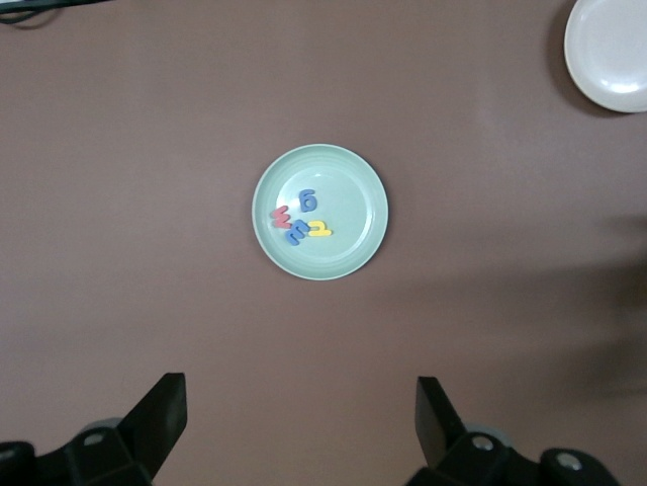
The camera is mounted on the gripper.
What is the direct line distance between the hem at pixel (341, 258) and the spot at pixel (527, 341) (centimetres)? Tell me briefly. I don't see any hem in this image.
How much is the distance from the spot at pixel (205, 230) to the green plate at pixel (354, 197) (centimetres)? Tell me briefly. From the spot at pixel (205, 230) to the green plate at pixel (354, 197) it is 23.6 centimeters.
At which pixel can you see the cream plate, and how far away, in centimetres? (612, 52), 55.5 centimeters
